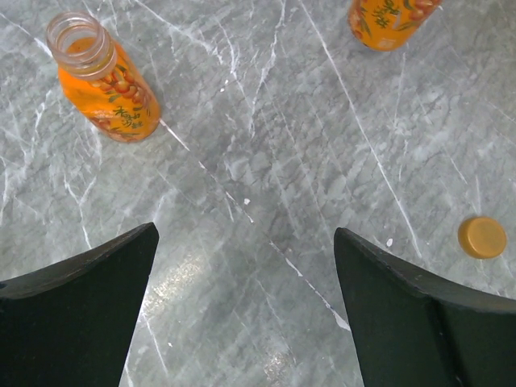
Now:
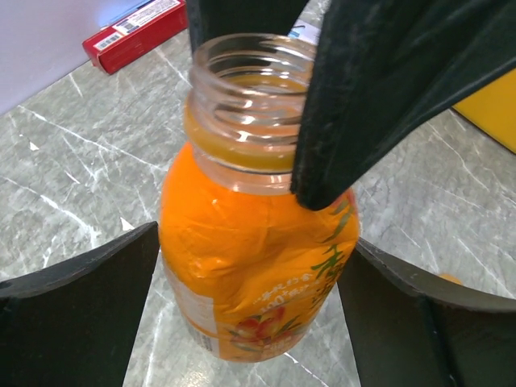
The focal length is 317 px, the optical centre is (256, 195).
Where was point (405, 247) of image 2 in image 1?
[450, 179]
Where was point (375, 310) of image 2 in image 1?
on the gripper
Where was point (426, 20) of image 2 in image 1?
moved
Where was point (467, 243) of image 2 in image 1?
out of view
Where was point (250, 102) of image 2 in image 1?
moved
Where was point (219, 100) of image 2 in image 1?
moved
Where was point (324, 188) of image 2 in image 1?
moved
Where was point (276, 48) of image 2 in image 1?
out of view
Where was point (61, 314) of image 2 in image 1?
on the gripper
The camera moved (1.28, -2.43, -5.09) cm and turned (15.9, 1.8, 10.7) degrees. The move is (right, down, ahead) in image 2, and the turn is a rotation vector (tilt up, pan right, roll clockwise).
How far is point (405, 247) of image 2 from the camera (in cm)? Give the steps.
In image 1: (450, 179)
Lens distortion: small
Corrected for the turn = (450, 179) rotated by (-15.9, -1.8, -10.7) degrees = (440, 232)
Parallax in x = 440 - 405 = 35 px
Pixels from centre = 440 - 256 = 184 px
Depth = (focal length * move right - pixels from centre * move ahead) / parallax = (317 * 1.28 - 184 * (-5.09)) / 35 = (405.76 - (-936.56)) / 35 = 1342.32 / 35 = 38.4 cm
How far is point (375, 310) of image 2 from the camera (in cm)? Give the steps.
In image 1: it moves with the camera, so can't triangulate
Depth by eye ≈ 9.5 cm
